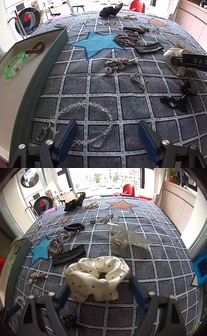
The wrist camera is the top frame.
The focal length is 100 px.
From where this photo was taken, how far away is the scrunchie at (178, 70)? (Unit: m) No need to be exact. 0.16 metres
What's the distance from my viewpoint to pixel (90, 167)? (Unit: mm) 86 millimetres
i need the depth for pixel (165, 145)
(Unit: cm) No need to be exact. 6 centimetres
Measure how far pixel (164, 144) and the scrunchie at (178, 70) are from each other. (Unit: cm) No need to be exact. 15 centimetres
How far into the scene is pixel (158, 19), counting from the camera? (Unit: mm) 425 millimetres
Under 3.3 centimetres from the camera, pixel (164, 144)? no
